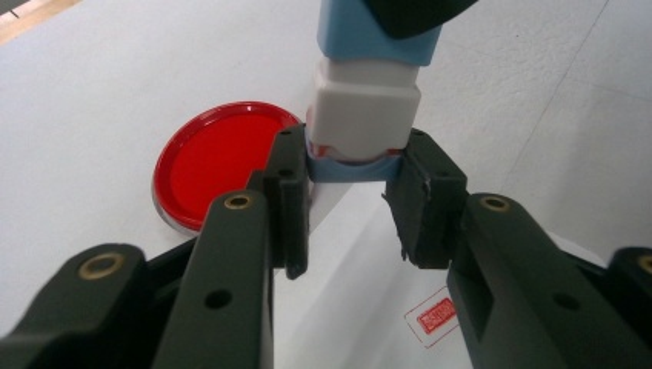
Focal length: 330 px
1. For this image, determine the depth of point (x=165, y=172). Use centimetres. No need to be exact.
Approximately 16 cm
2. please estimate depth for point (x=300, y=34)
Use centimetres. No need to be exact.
Approximately 24 cm
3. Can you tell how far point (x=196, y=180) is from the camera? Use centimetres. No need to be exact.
Approximately 16 cm
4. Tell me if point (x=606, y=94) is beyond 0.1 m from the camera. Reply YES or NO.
YES
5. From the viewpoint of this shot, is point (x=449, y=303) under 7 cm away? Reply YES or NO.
NO
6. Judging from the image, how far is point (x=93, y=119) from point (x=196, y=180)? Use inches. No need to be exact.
Approximately 4 in
